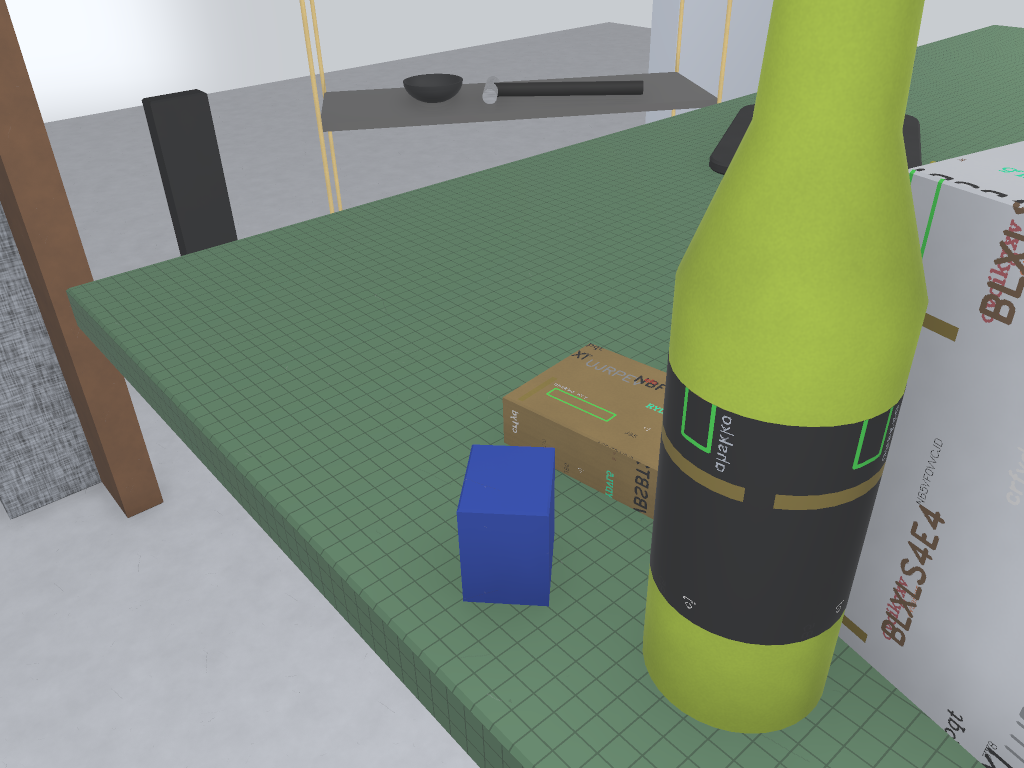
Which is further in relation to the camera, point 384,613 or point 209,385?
point 209,385

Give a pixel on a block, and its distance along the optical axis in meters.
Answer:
[507,525], 0.282 meters

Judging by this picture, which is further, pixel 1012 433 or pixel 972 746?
pixel 972 746

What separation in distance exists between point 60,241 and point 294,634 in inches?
27.44

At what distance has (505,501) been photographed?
283 millimetres

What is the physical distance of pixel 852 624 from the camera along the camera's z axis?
278 millimetres

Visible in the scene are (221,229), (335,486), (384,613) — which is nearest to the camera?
(384,613)

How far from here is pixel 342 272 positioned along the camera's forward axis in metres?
0.55

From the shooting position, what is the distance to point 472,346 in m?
0.47

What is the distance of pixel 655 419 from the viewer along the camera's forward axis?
354 mm

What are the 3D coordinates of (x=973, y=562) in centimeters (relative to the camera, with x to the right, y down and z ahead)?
(12.6, 4.9, 22.8)

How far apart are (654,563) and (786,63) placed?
0.15m

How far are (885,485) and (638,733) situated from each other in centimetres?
10.6

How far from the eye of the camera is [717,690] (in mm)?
249

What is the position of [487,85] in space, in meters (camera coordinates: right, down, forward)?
(-0.046, -0.555, 1.548)

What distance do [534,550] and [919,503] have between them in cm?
12.1

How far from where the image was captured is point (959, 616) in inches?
9.34

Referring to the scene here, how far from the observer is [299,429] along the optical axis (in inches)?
15.74
